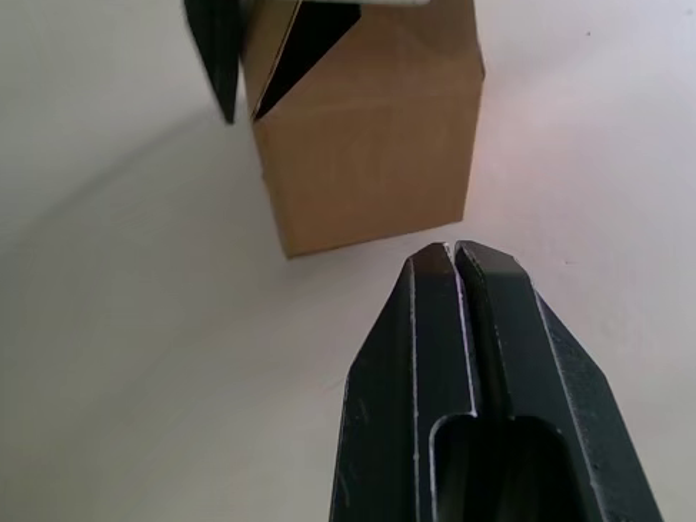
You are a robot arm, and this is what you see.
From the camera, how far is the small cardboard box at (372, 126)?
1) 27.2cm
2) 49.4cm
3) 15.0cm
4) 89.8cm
3)
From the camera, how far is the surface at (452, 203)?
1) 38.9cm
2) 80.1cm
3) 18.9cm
3)
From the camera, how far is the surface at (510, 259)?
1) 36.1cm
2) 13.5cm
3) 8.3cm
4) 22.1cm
3)
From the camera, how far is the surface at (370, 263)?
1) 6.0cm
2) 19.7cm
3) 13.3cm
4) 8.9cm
2)
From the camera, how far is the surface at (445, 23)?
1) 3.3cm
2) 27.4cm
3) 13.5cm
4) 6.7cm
3)
